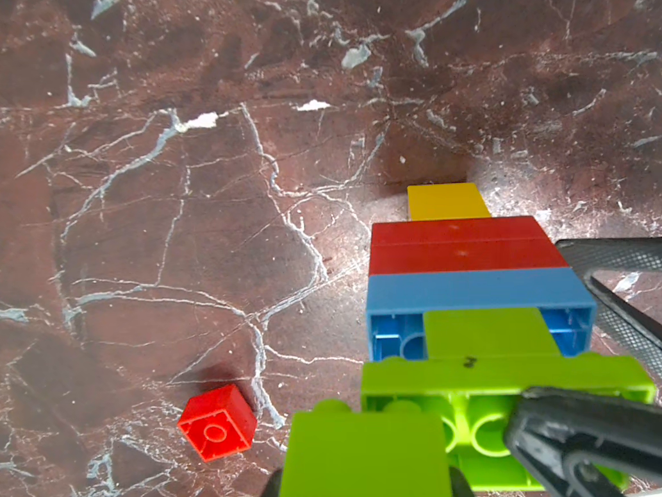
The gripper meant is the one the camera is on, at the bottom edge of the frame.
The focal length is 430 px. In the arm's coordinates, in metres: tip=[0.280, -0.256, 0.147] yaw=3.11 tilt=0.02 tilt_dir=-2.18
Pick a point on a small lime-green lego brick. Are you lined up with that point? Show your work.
Small lime-green lego brick: at (363, 496)
Going straight down, the gripper lands at: (366, 485)
Offset right in the image ≈ -0.001 m
Offset up in the image ≈ 0.014 m (measured parallel to the ground, though from here the point appears below the landing spot)
Image right, in the arm's axes = (cos(yaw), sin(yaw)) = (cos(3.11), sin(3.11)) = (-1.000, 0.032)
Image up, in the arm's axes = (-sin(yaw), cos(yaw)) = (-0.032, -1.000)
Move = offset right × image right + offset up × image up = -0.001 × (-1.000, 0.032) + 0.014 × (-0.032, -1.000) = (0.001, -0.014) m
Goal = tip + move = (0.280, -0.256) + (0.001, -0.014) = (0.281, -0.270) m
Length of the move = √(0.001² + (-0.014)²) = 0.014 m
Lined up (within 0.02 m)? 0.014 < 0.02, so yes
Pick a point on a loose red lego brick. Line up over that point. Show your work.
Loose red lego brick: at (215, 430)
Going straight down, the gripper lands at: (366, 485)
Offset right in the image ≈ -0.089 m
Offset up in the image ≈ -0.118 m (measured parallel to the ground, though from here the point appears above the landing spot)
Image right, in the arm's axes = (cos(yaw), sin(yaw)) = (cos(3.11), sin(3.11)) = (-1.000, 0.032)
Image up, in the arm's axes = (-sin(yaw), cos(yaw)) = (-0.032, -1.000)
Move = offset right × image right + offset up × image up = -0.089 × (-1.000, 0.032) + (-0.118) × (-0.032, -1.000) = (0.093, 0.115) m
Goal = tip + move = (0.280, -0.256) + (0.093, 0.115) = (0.373, -0.141) m
Length of the move = √(0.093² + 0.115²) = 0.148 m
Already lined up (within 0.02 m)? 0.148 ≥ 0.02, so no
